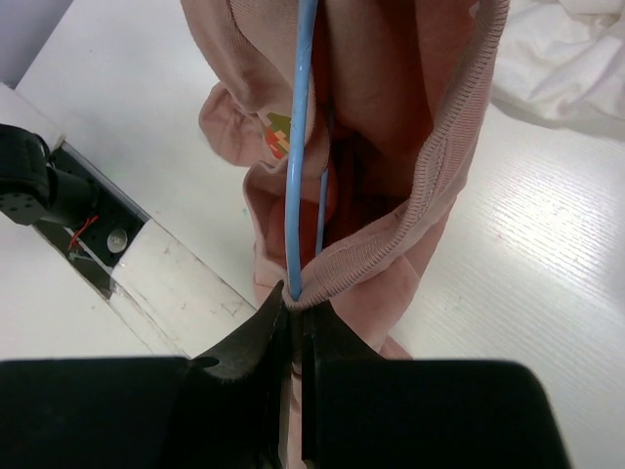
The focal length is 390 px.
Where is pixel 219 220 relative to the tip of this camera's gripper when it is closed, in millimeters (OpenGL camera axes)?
(-103, 38, -289)

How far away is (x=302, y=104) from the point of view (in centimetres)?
9.2

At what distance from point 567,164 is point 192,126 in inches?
15.90

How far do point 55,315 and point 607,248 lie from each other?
2.018 feet

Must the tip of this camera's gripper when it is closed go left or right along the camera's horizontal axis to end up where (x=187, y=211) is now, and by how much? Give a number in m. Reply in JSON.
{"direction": "left", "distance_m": 0.145}

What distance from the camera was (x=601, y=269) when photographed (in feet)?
1.042

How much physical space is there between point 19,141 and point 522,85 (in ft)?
1.618

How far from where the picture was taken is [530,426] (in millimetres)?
30

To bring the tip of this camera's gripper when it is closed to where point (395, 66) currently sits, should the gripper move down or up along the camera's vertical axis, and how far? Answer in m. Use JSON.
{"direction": "up", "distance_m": 0.076}

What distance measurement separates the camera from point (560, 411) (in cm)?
30.9

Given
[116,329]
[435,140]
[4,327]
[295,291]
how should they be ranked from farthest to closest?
1. [4,327]
2. [116,329]
3. [295,291]
4. [435,140]

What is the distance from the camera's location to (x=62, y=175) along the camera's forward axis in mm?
444

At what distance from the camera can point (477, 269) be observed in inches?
13.68

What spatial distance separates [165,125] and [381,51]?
0.428 metres

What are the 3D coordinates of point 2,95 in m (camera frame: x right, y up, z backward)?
(-0.483, 0.220, -0.591)

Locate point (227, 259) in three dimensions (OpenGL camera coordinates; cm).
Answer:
(-9.6, -2.4, -42.6)

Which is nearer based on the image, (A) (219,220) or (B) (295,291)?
(B) (295,291)

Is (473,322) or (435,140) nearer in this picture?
(435,140)

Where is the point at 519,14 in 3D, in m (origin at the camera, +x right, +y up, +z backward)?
(0.194, 0.211, -0.361)

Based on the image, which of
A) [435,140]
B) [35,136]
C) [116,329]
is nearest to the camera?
[435,140]

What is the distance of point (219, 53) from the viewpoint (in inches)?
4.95

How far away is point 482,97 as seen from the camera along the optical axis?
3.65 inches

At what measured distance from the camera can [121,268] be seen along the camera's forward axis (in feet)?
1.534

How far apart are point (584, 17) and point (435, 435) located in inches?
17.57

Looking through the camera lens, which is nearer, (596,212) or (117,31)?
(596,212)

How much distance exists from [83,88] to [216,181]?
28.0 cm

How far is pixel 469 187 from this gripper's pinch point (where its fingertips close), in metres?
0.269
